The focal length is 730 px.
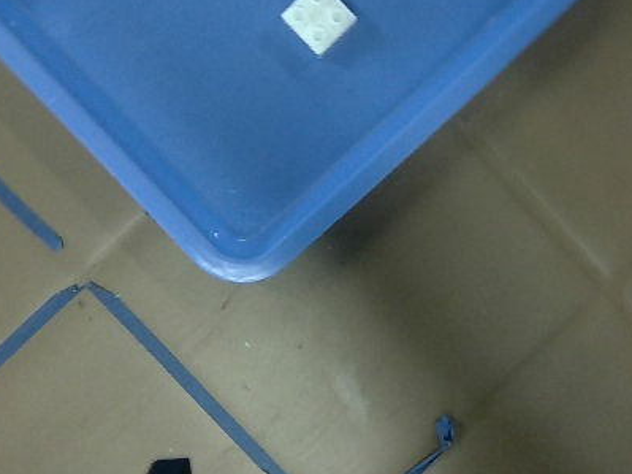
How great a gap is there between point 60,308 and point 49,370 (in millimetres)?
41

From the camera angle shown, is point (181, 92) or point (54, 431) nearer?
point (181, 92)

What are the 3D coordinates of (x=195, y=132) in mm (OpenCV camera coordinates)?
(-76, -66, 466)

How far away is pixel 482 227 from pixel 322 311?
0.12 metres

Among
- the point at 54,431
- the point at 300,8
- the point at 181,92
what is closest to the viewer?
the point at 300,8

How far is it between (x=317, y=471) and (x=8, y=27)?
335mm

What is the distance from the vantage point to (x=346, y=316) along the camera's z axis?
47.9 cm

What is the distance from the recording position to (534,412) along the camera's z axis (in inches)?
19.05

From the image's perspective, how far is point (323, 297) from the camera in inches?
18.81

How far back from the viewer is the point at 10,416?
495 millimetres

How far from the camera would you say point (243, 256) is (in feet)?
1.52

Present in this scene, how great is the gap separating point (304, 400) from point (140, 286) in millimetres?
129

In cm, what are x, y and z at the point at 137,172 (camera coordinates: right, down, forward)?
(-10.5, -3.9, 44.0)

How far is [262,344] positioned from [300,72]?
0.579ft

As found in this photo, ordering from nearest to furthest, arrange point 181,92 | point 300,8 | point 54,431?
point 300,8 < point 181,92 < point 54,431

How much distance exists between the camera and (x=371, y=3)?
0.45 meters

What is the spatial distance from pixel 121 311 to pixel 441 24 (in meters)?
0.27

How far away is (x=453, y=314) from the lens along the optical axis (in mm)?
477

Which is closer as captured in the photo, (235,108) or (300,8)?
(300,8)

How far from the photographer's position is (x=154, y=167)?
1.538ft

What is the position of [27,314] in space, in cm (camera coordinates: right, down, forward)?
(-18.4, 4.9, 48.6)

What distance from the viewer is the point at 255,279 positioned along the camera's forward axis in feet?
1.46

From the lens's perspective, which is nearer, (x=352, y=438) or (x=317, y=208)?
(x=317, y=208)
